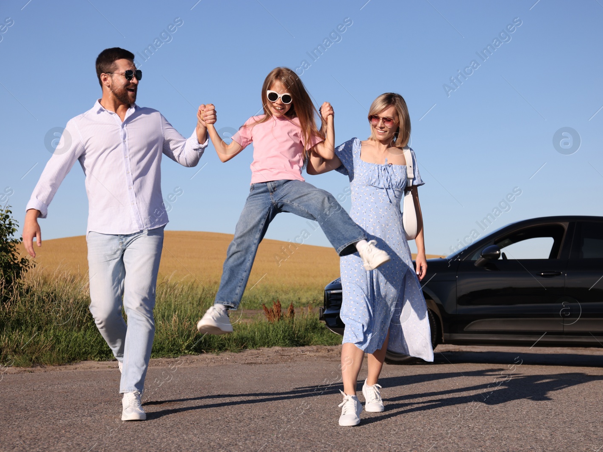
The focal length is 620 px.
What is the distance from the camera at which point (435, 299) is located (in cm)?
761

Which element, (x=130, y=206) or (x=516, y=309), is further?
(x=516, y=309)

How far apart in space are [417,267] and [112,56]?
2.76 m

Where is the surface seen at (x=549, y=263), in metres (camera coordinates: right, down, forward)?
(3.03, 0.46, 7.49)

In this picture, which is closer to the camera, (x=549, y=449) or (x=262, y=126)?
(x=549, y=449)

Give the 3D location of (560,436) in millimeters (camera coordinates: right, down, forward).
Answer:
(1625, 1325, 3844)

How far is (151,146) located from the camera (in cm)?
447

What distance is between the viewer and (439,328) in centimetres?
760

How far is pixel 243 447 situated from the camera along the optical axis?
11.5 ft

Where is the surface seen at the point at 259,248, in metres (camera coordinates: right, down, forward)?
(-4.09, 2.19, 60.24)

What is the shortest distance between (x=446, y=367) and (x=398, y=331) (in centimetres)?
315

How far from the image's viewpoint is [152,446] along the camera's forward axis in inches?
137

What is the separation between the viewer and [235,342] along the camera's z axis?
9685 mm

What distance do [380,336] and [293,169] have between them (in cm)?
139

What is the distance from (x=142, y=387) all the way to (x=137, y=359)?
0.20 m

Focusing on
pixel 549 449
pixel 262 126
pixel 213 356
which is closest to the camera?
pixel 549 449

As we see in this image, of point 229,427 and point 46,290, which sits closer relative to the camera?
point 229,427

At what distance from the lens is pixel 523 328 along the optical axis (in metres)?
7.32

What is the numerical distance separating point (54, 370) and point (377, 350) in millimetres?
4447

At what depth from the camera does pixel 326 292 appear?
26.7 ft

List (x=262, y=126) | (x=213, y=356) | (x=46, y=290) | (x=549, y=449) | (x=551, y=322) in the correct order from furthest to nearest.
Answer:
(x=46, y=290) > (x=213, y=356) > (x=551, y=322) > (x=262, y=126) > (x=549, y=449)

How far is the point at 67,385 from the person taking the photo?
5.85 meters

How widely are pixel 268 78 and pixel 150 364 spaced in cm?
485
